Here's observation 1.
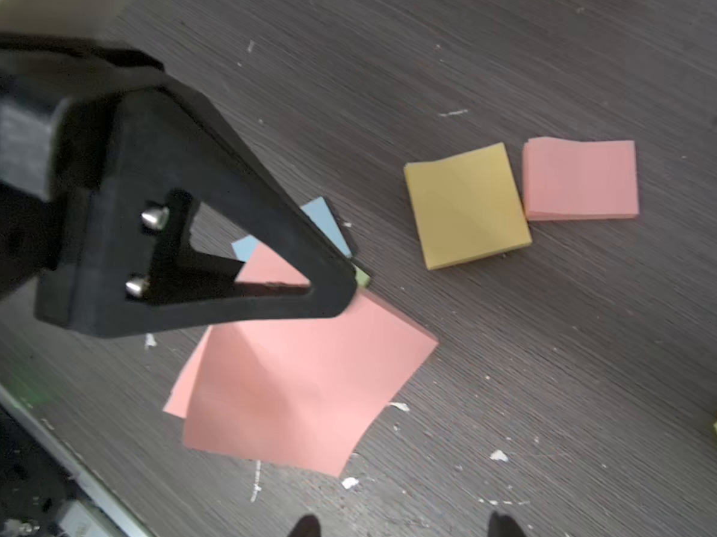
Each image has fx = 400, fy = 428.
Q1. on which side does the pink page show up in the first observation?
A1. Right.

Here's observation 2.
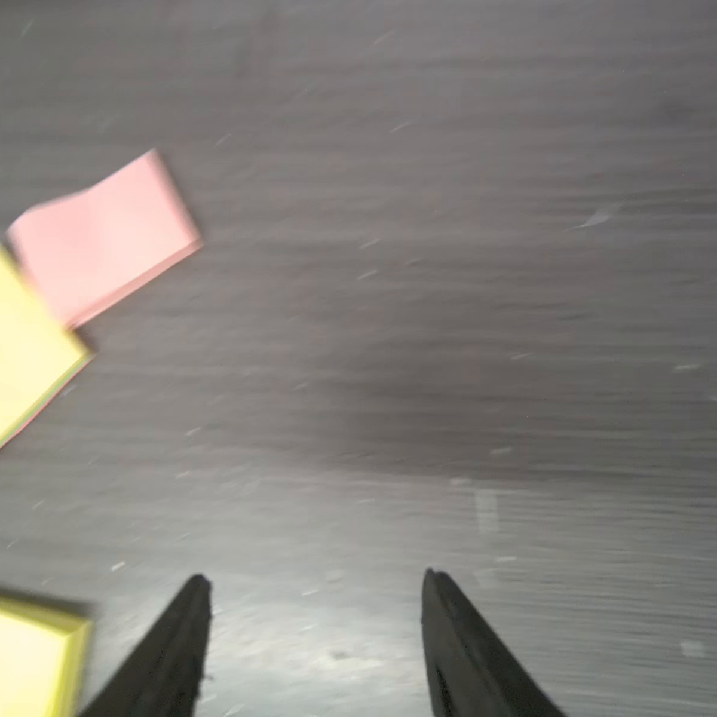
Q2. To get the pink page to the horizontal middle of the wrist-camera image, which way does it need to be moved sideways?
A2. Right.

